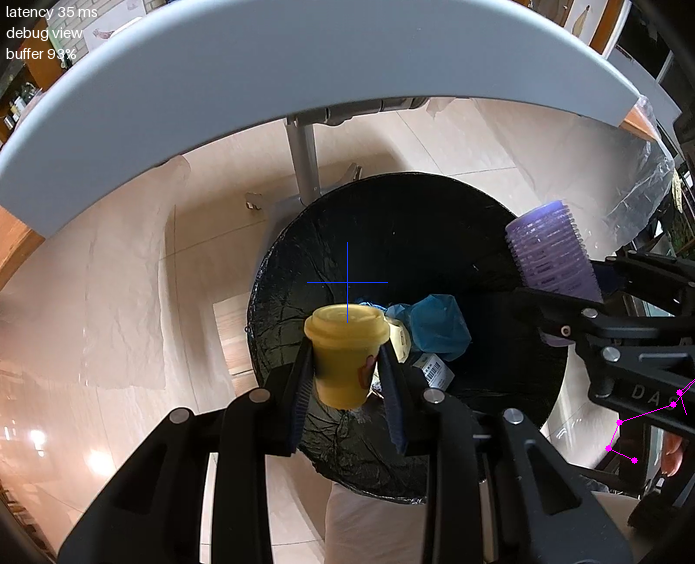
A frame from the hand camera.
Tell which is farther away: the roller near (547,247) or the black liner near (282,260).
The black liner
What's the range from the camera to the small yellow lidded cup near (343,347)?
10.0cm
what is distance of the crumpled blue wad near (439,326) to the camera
28.7cm
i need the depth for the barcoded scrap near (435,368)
28.2cm
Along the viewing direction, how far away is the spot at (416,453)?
6.3cm
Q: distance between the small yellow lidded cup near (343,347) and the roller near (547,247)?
10.4cm
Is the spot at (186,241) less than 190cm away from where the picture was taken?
Yes
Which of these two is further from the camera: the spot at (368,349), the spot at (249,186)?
The spot at (249,186)
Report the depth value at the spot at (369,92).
5.5cm
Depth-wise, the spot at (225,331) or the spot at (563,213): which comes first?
The spot at (563,213)
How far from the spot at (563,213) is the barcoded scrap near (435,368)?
22.9cm
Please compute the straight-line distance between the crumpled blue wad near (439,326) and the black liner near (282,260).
19.6cm
